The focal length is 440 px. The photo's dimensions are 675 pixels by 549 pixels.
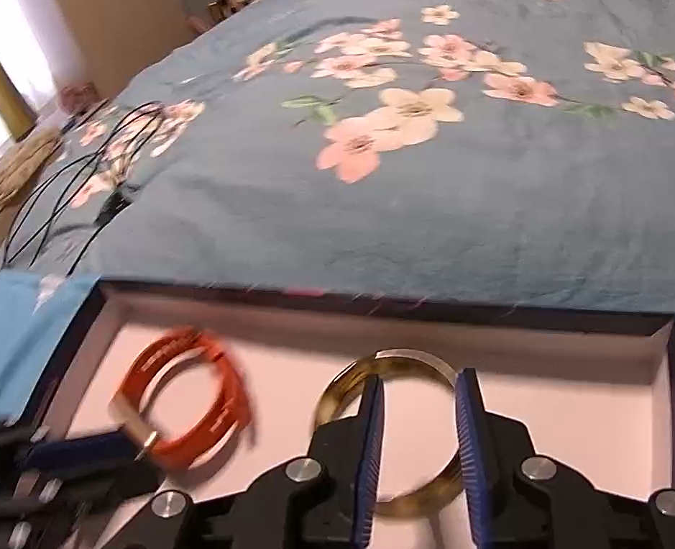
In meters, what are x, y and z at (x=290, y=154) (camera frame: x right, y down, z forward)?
(-0.048, -0.116, 0.419)

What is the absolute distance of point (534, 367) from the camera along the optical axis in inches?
5.85

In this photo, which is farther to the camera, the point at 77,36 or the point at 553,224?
the point at 77,36

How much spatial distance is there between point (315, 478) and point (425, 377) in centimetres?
10.0

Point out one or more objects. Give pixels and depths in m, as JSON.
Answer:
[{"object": "wide bed", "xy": [523, 155], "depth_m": 0.334}]

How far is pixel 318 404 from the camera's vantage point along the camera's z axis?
0.170 meters

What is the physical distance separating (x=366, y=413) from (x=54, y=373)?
214 millimetres

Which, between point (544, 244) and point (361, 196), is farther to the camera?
point (361, 196)

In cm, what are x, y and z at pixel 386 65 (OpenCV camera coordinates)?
(5.2, -25.5, 49.7)

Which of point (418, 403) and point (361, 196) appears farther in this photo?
point (361, 196)

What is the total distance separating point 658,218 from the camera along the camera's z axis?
0.256 metres

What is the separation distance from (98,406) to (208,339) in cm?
9.2

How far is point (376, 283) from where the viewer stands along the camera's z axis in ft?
1.092

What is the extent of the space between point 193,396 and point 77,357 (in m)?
0.095

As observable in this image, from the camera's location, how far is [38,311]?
0.314m

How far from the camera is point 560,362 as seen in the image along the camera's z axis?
0.472 feet

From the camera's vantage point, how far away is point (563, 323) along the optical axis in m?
0.135

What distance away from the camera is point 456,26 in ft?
1.954
